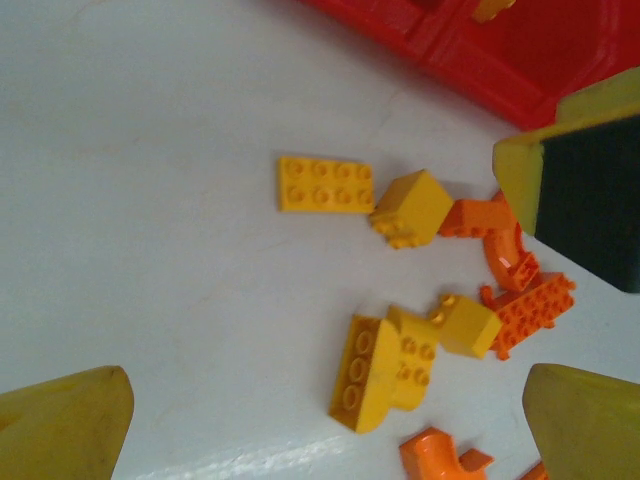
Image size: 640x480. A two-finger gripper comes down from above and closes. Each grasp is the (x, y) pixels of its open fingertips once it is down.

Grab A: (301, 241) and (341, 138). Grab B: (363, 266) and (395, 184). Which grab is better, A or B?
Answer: A

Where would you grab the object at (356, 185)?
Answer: [[371, 242], [403, 164]]

